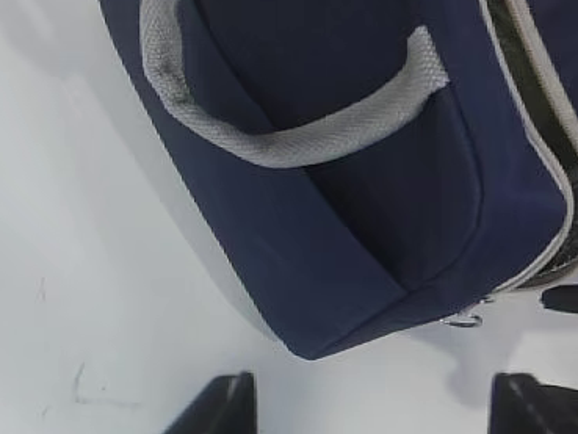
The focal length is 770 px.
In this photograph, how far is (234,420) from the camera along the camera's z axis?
0.332 ft

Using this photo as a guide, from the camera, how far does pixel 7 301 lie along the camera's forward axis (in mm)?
328

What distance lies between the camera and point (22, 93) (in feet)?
1.099

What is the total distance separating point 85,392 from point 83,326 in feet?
0.090

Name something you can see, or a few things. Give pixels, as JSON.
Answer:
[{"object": "bag", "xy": [378, 112]}]

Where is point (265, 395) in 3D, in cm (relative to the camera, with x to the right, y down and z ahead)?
(-1.1, 8.5, 37.0)

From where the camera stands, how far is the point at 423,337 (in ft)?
1.349

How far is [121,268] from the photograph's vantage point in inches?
13.77

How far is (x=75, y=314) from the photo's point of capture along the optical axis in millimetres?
338

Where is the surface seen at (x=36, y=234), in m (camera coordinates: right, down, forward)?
(-0.105, 0.007, 0.336)

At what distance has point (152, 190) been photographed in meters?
0.358

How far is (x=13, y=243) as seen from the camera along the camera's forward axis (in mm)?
331

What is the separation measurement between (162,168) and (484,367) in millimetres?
206
